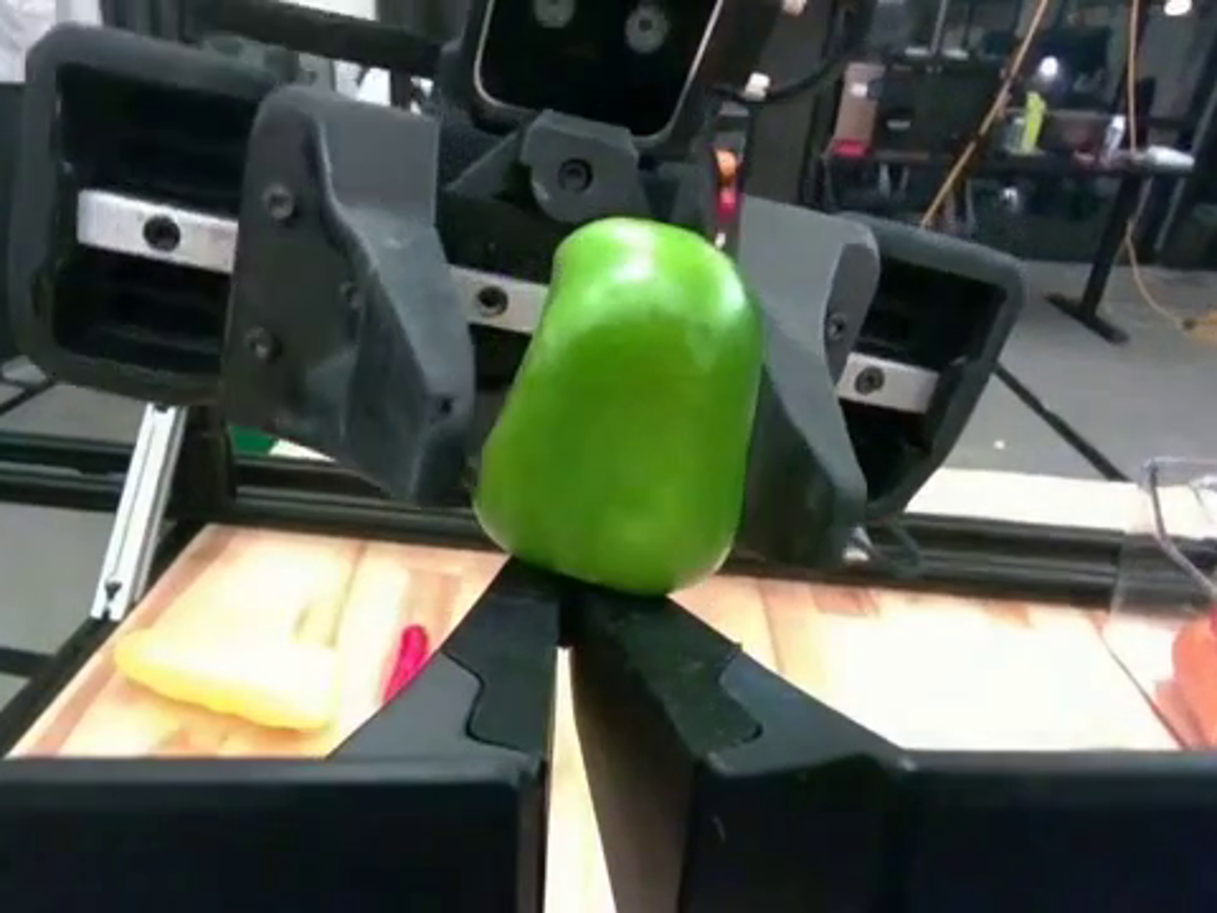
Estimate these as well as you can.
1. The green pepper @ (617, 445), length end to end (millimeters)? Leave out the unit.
40
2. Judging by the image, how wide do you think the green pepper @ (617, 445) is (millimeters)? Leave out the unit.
26
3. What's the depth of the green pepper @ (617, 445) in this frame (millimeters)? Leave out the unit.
88
